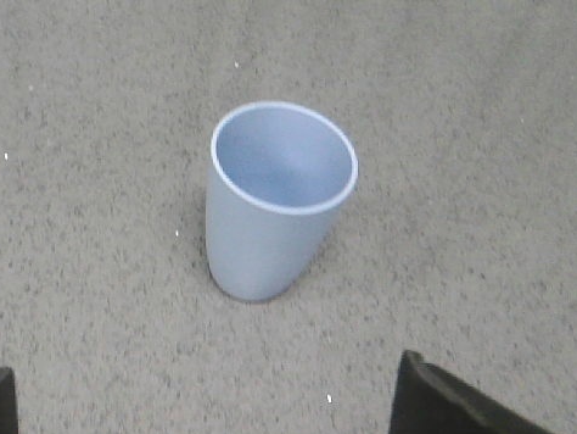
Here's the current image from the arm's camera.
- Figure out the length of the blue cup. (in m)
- About 0.116 m, I think.
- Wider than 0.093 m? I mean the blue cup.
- no
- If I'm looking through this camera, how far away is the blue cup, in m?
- I'd say 0.362 m.
